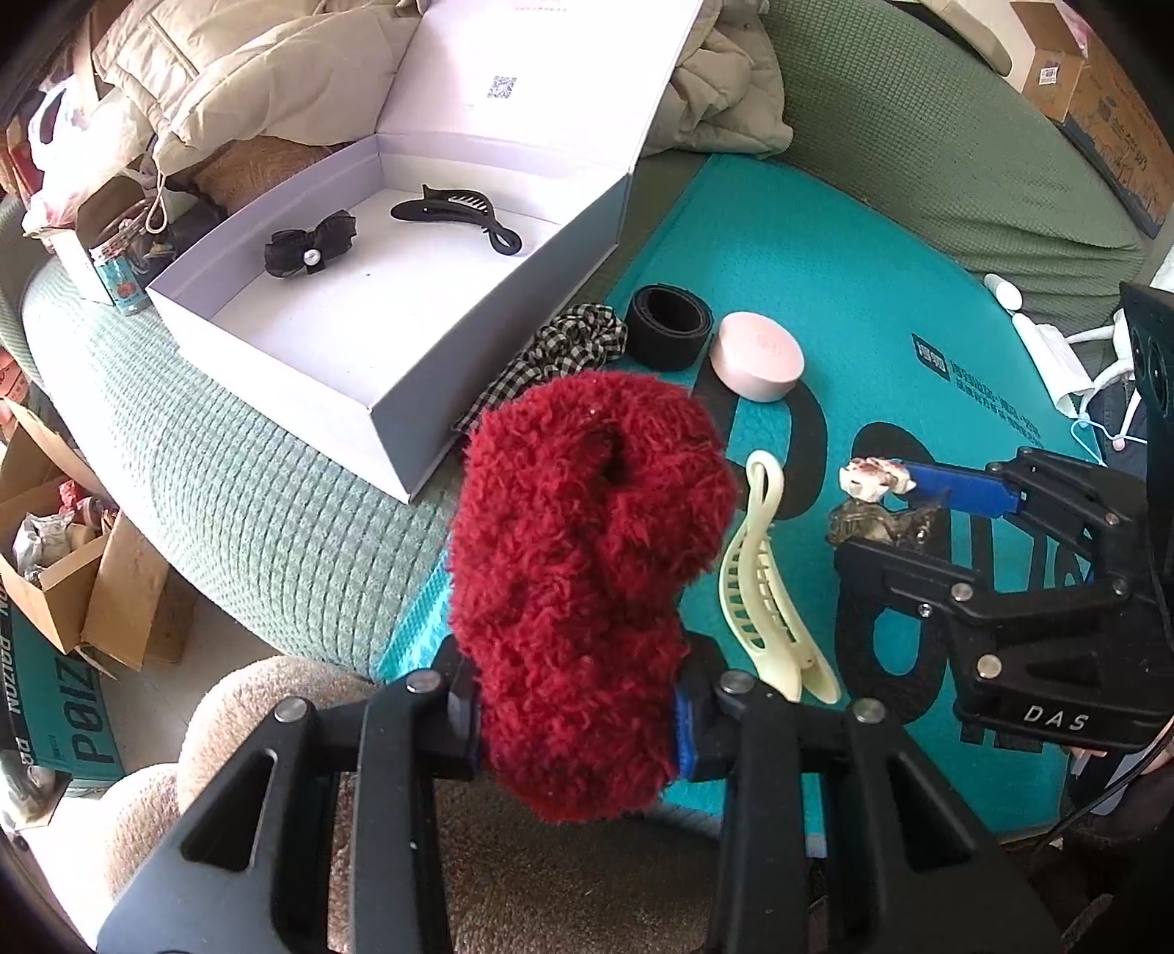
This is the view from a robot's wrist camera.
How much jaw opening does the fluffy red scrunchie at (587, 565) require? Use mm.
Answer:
51 mm.
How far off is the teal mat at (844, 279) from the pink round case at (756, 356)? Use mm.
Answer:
198 mm.
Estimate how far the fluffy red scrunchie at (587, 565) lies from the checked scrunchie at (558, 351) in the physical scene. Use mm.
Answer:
126 mm.
